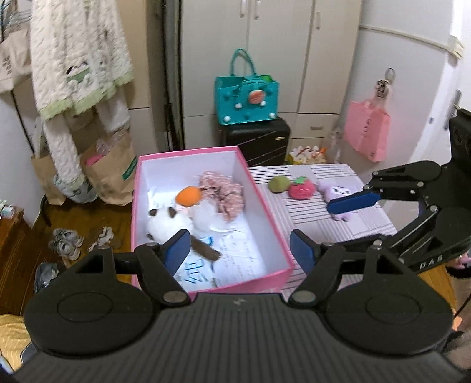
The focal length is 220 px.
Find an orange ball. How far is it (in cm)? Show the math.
Location: (188, 196)
Opposite edges: (175, 201), (201, 192)
Size in pixels = sqrt((201 - 175)^2 + (201 - 192)^2) = 28 px
True size ≈ 5.3 cm
Distance from the camera = focal length * true size / size in pixels = 220 * 5.3 / 28 = 41.6 cm
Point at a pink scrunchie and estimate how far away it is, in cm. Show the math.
Location: (224, 194)
Opposite edges: (200, 175), (242, 210)
Size in pixels = sqrt((242 - 200)^2 + (210 - 175)^2) = 55 px
True size ≈ 11.0 cm
Distance from the camera = focal length * true size / size in pixels = 220 * 11.0 / 55 = 44.0 cm
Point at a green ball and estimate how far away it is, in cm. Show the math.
Location: (279, 184)
Opposite edges: (267, 184), (290, 184)
Size in pixels = 290 - 267 = 23 px
True size ≈ 5.2 cm
Distance from the camera = focal length * true size / size in pixels = 220 * 5.2 / 23 = 49.7 cm
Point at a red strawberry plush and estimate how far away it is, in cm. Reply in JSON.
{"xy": [301, 188], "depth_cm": 47.2}
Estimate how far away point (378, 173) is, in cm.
20.6
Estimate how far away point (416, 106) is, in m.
0.69
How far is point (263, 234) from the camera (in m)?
0.34
